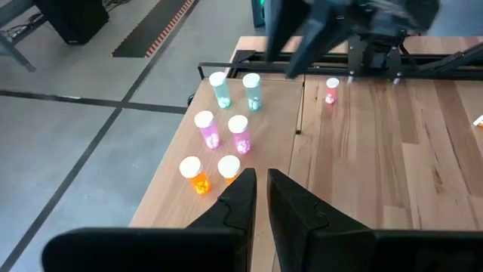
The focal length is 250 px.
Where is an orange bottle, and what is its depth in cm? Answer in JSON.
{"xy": [192, 171], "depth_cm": 29.2}
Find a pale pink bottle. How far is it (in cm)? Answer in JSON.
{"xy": [238, 121], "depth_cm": 32.6}
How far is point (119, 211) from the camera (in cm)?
142.4
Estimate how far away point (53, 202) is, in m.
1.53
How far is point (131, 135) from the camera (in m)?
1.78
